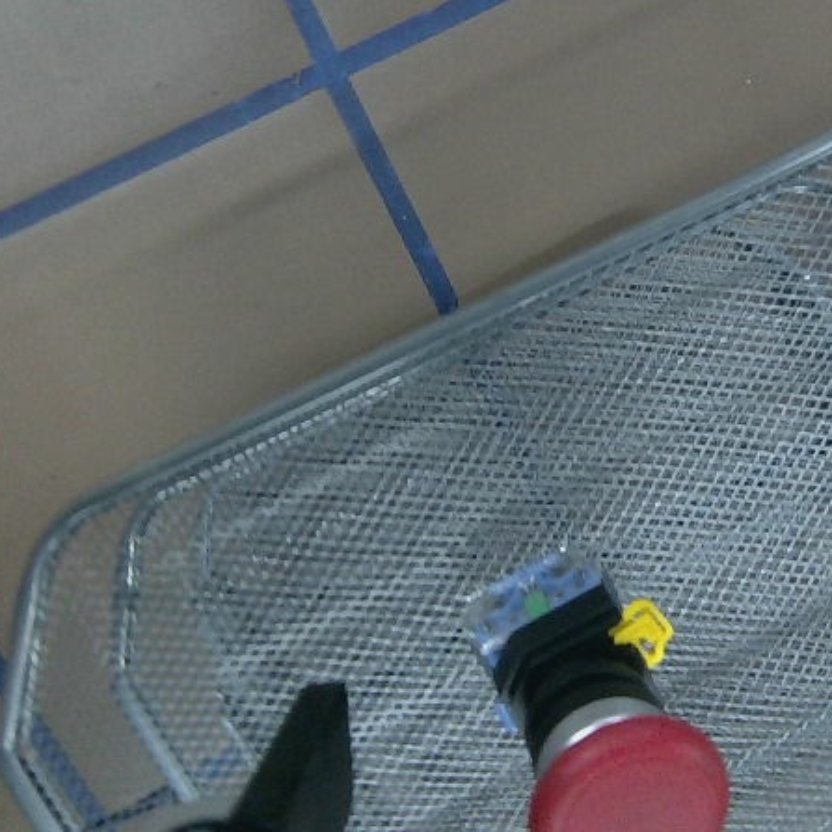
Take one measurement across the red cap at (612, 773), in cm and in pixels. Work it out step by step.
Real size: about 4.4 cm
Opposite edges: (546, 773), (726, 773)
Size in the image = 726 - 546 = 180 px
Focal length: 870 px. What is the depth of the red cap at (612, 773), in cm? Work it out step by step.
Distance = focal length * real size / size in the image = 870 * 4.4 / 180 = 21.3 cm
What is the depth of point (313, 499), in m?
0.355
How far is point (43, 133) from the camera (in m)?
0.335
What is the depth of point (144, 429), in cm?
35.4
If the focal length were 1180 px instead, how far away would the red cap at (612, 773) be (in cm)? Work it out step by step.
Distance = focal length * real size / size in the image = 1180 * 4.4 / 180 = 28.8 cm
